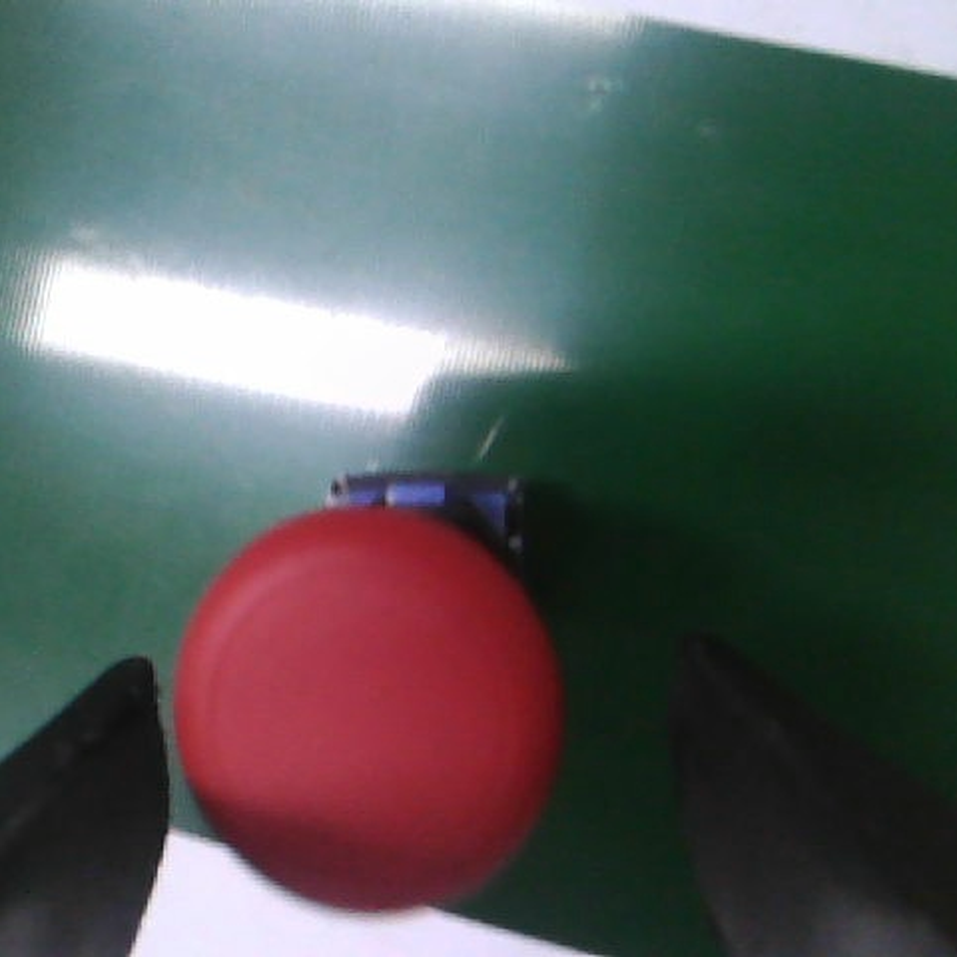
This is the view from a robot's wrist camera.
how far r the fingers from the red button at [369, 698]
1.0 inches
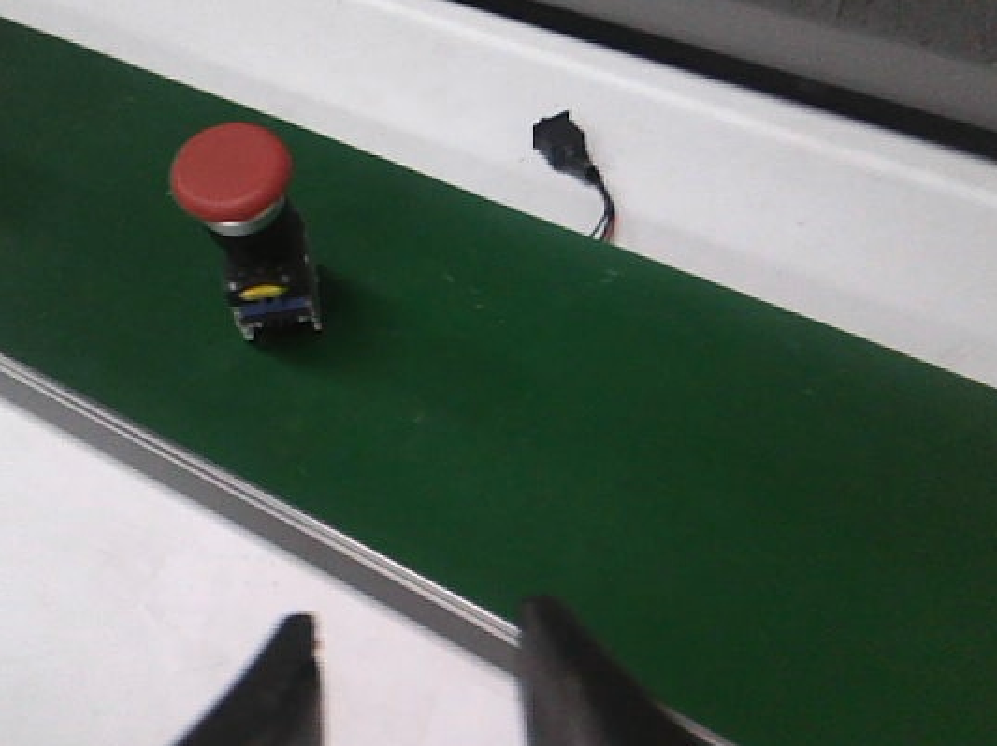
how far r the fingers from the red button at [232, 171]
7.5 inches
